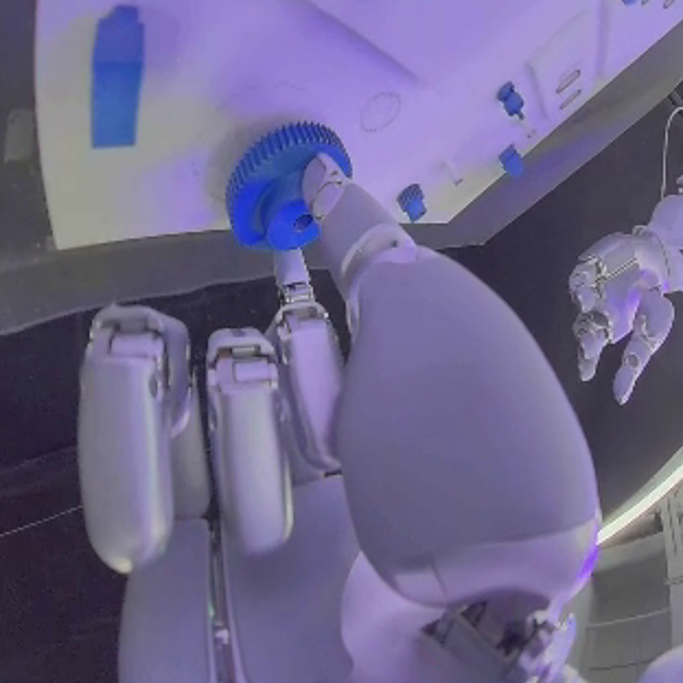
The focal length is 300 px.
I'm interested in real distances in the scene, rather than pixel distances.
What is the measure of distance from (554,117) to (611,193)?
19.77 inches

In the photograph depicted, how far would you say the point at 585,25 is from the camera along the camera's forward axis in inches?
3.77

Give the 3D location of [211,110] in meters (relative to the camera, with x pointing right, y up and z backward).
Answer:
(-0.050, 0.066, -0.089)

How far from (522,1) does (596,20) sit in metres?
0.099

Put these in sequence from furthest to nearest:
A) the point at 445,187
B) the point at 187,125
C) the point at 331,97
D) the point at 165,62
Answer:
1. the point at 445,187
2. the point at 331,97
3. the point at 187,125
4. the point at 165,62

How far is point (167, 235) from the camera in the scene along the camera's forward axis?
0.453 ft

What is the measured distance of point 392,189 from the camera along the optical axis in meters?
0.213

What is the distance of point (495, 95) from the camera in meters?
0.151

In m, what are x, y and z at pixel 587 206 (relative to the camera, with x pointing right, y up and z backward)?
(0.586, 0.245, -0.513)

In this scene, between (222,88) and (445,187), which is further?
(445,187)

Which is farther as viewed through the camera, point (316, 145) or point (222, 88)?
point (316, 145)

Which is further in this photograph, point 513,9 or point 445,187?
point 445,187

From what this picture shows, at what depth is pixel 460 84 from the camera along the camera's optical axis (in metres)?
0.132

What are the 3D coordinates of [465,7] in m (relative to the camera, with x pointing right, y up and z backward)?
(0.045, 0.102, -0.076)

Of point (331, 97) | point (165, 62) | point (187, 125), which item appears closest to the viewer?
point (165, 62)

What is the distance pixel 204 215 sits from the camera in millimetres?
141

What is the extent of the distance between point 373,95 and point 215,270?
5.61 inches

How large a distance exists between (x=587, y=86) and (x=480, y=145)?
4.82 inches

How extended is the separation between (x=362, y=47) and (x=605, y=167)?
729 millimetres

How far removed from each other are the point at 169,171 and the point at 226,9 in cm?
6.0

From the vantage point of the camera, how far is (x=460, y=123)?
16.9cm

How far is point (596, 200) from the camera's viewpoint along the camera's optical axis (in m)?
0.492

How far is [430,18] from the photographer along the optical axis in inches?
3.03
